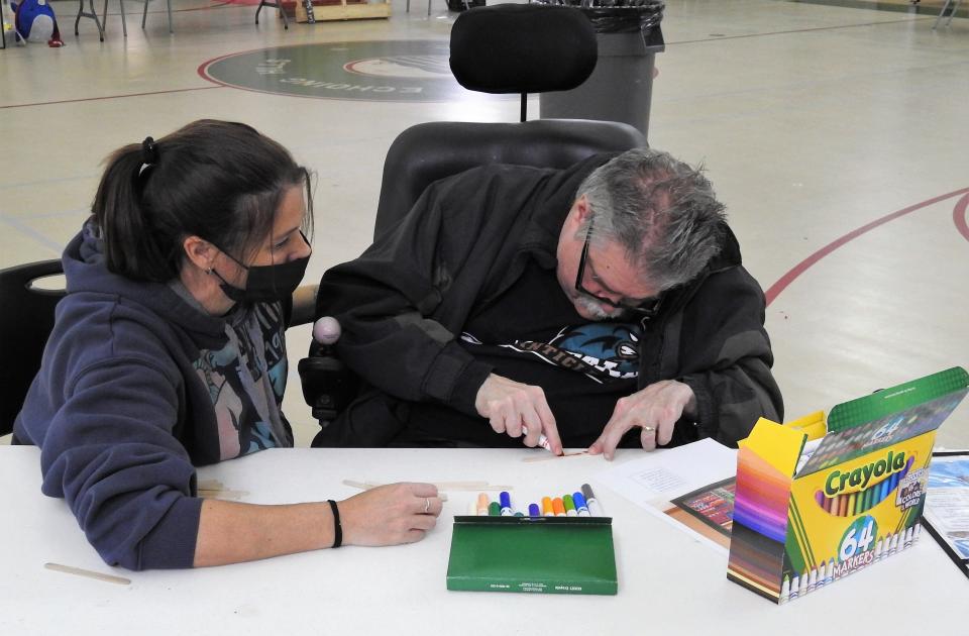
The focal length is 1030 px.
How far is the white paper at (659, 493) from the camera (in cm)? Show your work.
Opposite edges: (597, 476), (728, 549)
Actual size ≈ 22.5 cm
Size in the image = √((728 − 597)² + (549 − 476)²) = 150 px
Distance = focal length × actual size / size in the image = 1030 × 22.5 / 150 = 154.5 cm
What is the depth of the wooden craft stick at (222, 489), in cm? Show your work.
Opposite edges: (197, 488), (248, 493)
Actual size ≈ 7.4 cm
Size in the image = √((248 − 197)² + (493 − 488)²) = 51 px
Distance = focal length × actual size / size in the image = 1030 × 7.4 / 51 = 149.5 cm
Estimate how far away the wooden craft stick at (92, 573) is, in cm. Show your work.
Opposite edges: (44, 565), (131, 582)
Actual size ≈ 10.9 cm
Size in the image = √((131 − 44)² + (582 − 565)²) = 89 px
Distance = focal length × actual size / size in the image = 1030 × 10.9 / 89 = 126.1 cm
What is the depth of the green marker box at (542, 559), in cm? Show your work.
Opposite edges: (449, 554), (615, 556)
Actual size ≈ 20.8 cm
Size in the image = √((615 − 449)² + (556 − 554)²) = 166 px
Distance = focal length × actual size / size in the image = 1030 × 20.8 / 166 = 129.1 cm
